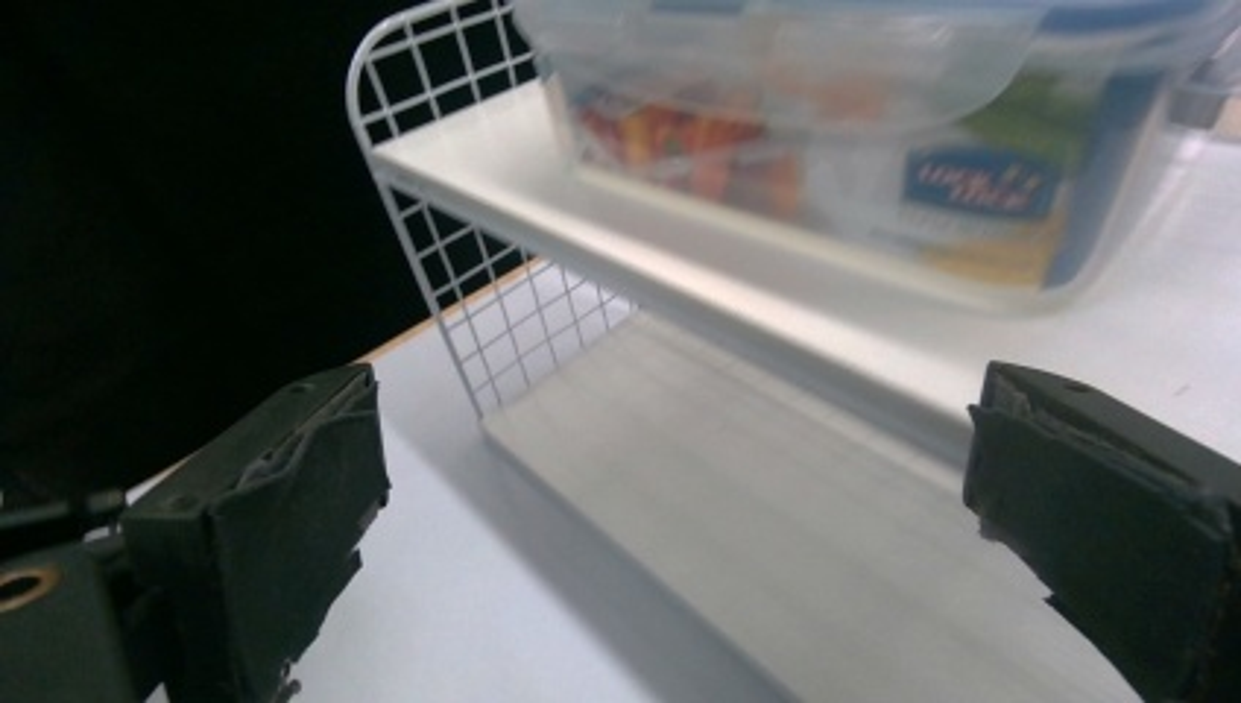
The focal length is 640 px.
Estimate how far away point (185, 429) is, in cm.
113.6
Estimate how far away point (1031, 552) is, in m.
0.080
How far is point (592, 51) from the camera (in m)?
0.194
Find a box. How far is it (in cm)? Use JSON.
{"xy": [923, 133], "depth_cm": 13.3}
